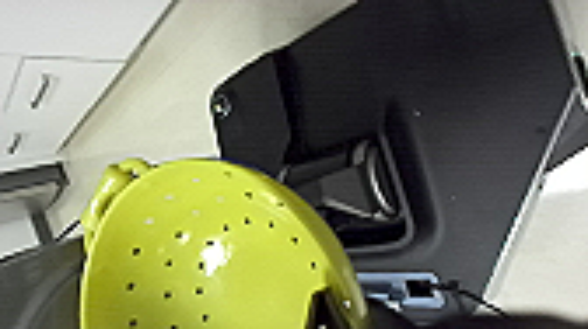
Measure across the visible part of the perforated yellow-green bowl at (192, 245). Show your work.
Real size ≈ 12.0 cm
Edges: (89, 245), (341, 245)
Size in the image = 341 − 89 = 252 px
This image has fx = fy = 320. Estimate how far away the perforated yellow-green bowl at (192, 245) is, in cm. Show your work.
Depth = focal length × real size / size in the image = 320 × 12.0 / 252 = 15.2 cm
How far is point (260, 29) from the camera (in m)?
0.960
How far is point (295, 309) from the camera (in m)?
0.157
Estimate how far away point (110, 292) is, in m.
0.154
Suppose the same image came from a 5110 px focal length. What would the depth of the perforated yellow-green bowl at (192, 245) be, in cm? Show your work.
Depth = focal length × real size / size in the image = 5110 × 12.0 / 252 = 243.3 cm
